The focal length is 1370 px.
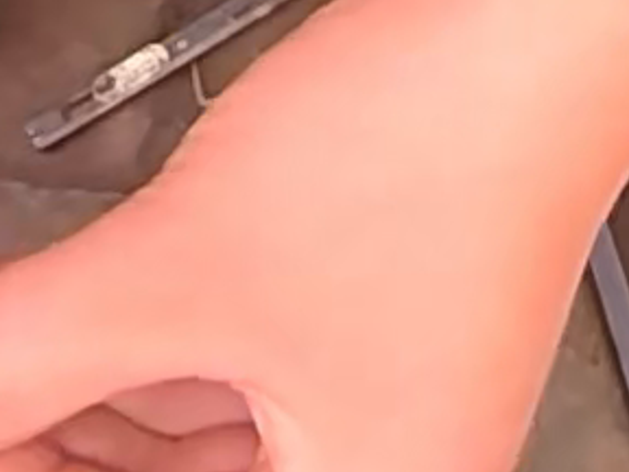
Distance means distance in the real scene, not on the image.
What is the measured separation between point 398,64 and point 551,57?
20 mm

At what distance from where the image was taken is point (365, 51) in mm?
182

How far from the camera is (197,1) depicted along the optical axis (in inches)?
19.06

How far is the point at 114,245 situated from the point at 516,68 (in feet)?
0.193

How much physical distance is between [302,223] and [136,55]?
0.306 meters

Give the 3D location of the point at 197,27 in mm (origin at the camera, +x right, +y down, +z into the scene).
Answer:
(-40, -71, 477)

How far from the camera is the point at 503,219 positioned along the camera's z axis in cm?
18.1

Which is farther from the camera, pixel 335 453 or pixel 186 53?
pixel 186 53

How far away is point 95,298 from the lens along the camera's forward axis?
0.613 ft

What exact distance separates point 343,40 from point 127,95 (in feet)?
0.978

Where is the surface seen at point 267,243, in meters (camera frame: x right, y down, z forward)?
(-0.006, 0.001, 0.181)

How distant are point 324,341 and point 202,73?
30.6cm

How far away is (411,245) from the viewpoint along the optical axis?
0.180 m

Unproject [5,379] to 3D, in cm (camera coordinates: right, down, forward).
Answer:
(-4.2, 2.0, 19.0)

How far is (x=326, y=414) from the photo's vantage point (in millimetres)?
185

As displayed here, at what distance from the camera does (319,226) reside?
0.180 meters

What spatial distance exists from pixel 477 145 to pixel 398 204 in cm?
1.3

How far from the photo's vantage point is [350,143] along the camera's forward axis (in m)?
0.180

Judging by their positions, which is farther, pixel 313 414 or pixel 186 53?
pixel 186 53

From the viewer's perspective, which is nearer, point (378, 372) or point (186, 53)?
point (378, 372)

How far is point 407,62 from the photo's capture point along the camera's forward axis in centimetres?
17.9
